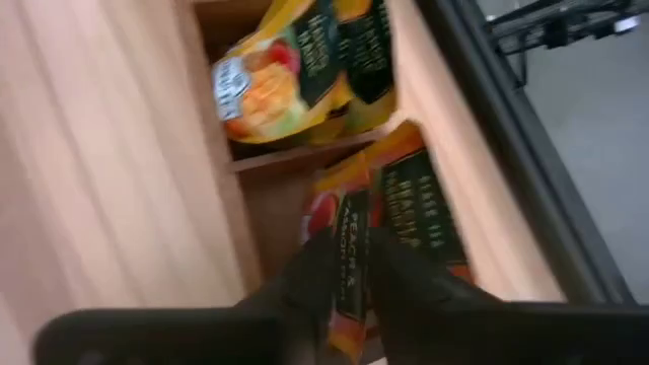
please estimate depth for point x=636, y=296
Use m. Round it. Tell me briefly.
From the lens, point x=636, y=296 is about 1.30 m away.
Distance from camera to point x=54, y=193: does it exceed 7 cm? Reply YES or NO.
YES
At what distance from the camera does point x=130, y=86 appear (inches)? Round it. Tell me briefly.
The camera sees point x=130, y=86 at a depth of 7 in.
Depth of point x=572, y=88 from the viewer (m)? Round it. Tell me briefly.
The z-distance from the camera to point x=572, y=88 is 1.43 m.
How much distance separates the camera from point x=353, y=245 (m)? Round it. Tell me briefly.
Point x=353, y=245 lies at roughly 0.11 m from the camera.
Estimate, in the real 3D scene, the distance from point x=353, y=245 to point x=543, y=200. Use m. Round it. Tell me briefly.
Between point x=353, y=245 and point x=543, y=200, the distance is 0.16 m.
